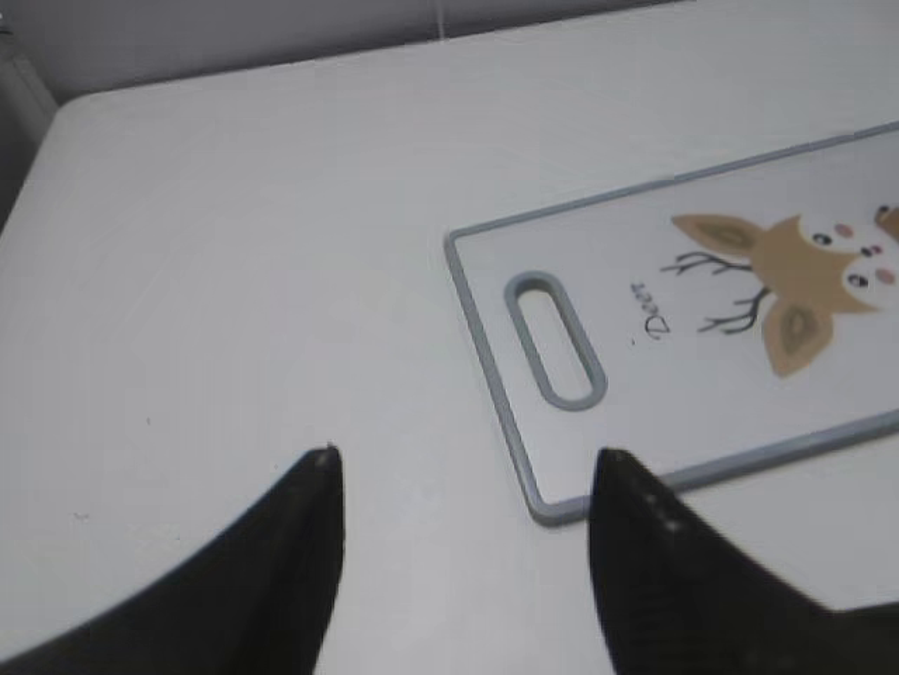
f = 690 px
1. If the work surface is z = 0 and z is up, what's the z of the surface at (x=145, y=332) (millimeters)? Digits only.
0
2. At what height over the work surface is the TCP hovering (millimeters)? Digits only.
242
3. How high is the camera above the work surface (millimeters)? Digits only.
355
